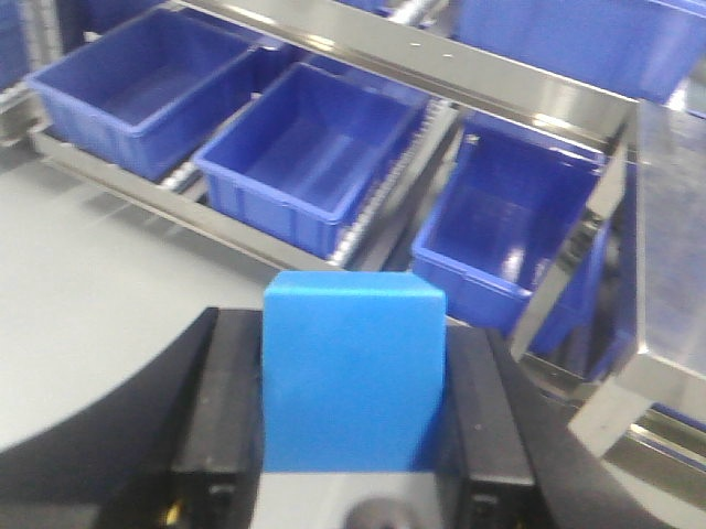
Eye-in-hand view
the blue block seen at (x=354, y=353) grip opening: 3.5 centimeters
nearest pick (the blue block seen at (x=354, y=353), the large dark-blue bin seen at (x=292, y=170)): The blue block
the blue block seen at (x=354, y=353) → the large dark-blue bin seen at (x=292, y=170) length: 127.8 centimeters
